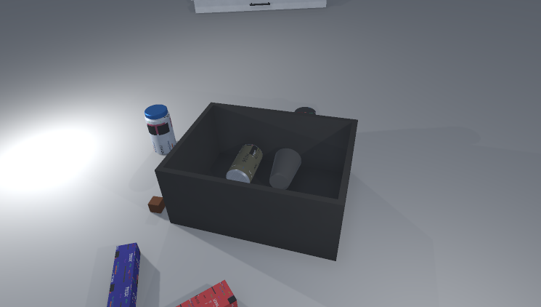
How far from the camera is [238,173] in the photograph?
0.883 m

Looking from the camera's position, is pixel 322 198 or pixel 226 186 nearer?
pixel 322 198

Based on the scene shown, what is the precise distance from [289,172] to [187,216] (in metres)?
0.273

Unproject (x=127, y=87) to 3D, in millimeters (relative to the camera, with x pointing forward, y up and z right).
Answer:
(1424, 276, -601)

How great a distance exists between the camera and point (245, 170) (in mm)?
890

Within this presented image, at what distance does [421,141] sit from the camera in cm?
107.2

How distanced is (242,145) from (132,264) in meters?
0.442

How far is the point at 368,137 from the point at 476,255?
0.456 meters

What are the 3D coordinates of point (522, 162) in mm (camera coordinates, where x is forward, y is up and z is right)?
(983, -25, 695)

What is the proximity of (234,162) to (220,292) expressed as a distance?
35.9 centimetres

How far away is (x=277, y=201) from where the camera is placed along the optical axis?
0.685 metres

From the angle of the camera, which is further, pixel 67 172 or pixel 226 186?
pixel 67 172

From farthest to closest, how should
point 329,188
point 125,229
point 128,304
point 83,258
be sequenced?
1. point 329,188
2. point 125,229
3. point 83,258
4. point 128,304

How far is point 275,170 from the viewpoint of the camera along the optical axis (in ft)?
2.898

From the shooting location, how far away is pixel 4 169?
101.5 cm

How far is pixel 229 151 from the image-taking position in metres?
1.036

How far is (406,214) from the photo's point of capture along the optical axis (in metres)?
0.843
